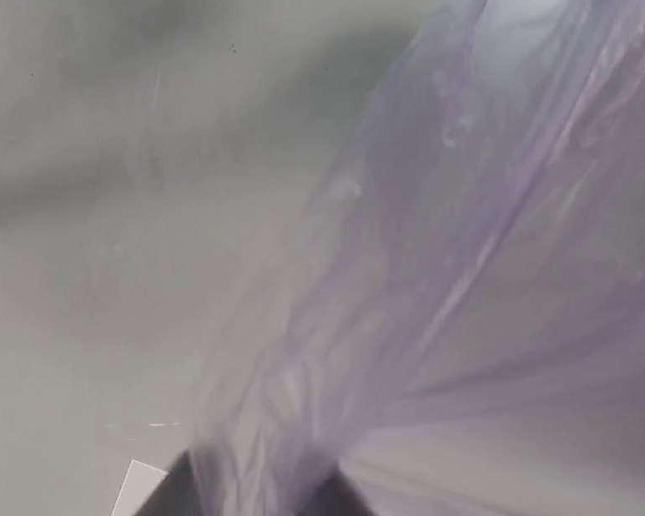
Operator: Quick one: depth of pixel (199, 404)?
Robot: about 21 centimetres
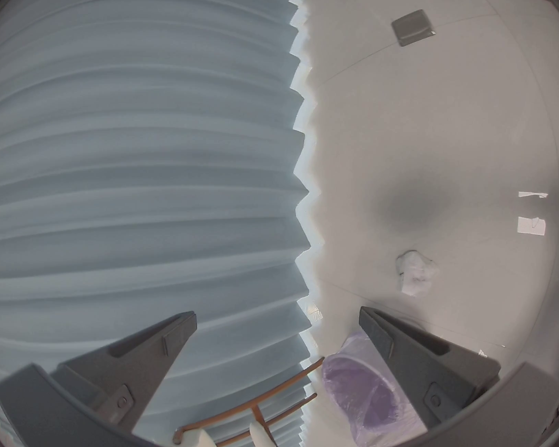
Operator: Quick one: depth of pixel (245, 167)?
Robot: about 55 centimetres
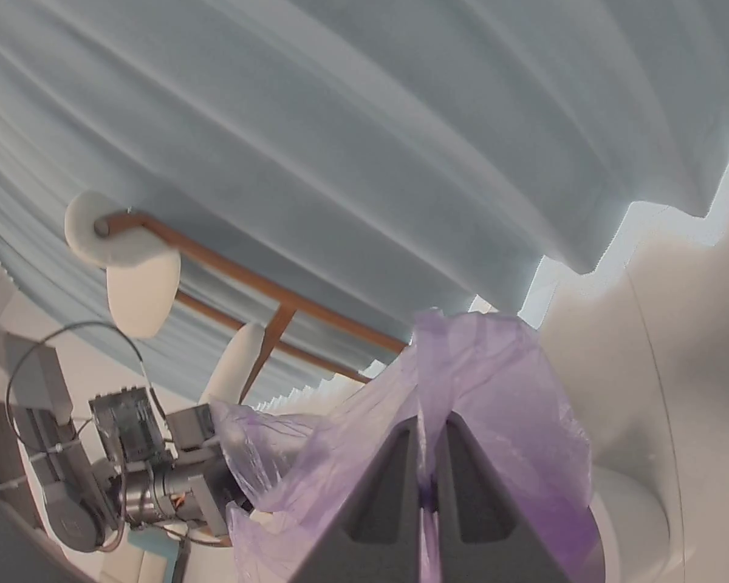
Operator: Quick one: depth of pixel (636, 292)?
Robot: about 37 centimetres
